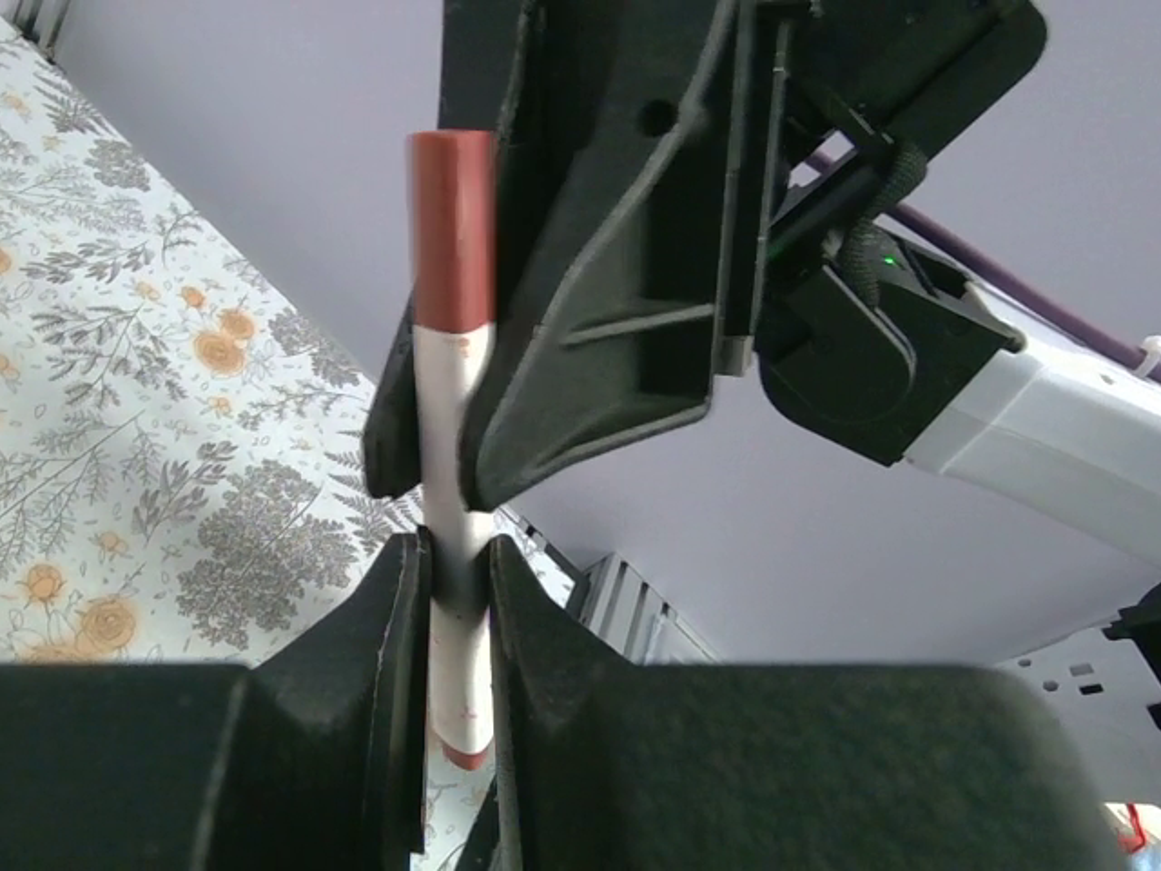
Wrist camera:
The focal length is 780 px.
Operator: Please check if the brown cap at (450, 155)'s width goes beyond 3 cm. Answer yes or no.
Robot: no
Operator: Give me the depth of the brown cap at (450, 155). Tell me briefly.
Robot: The brown cap at (450, 155) sits 11.9 cm from the camera.
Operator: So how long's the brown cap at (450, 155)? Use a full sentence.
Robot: Based on the photo, the length of the brown cap at (450, 155) is estimated at 3.1 cm.
